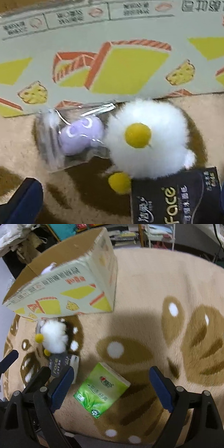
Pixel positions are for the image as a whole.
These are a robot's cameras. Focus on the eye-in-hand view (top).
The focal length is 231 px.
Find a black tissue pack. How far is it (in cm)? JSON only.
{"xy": [176, 204], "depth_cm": 14.6}
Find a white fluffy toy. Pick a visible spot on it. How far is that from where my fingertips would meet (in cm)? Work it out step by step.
Where the fingertips would meet: pixel (132, 176), depth ≈ 13.1 cm
White fluffy toy: pixel (147, 141), depth ≈ 13.8 cm
Ahead = object depth - fingertip depth = 13.8 - 13.1 = 0.7 cm
Right of the fingertips ≈ 0.9 cm
Down from the fingertips ≈ -1.9 cm
Total distance = √(ahead² + right² + down²) = √(0.7² + 0.9² + (-1.9)²) = 2.2 cm
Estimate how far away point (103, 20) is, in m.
0.136
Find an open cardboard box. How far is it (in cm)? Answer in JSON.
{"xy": [106, 52], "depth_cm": 15.9}
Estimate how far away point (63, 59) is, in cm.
15.8
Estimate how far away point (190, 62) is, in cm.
17.7
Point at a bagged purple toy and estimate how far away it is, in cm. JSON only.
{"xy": [79, 136], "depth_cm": 18.8}
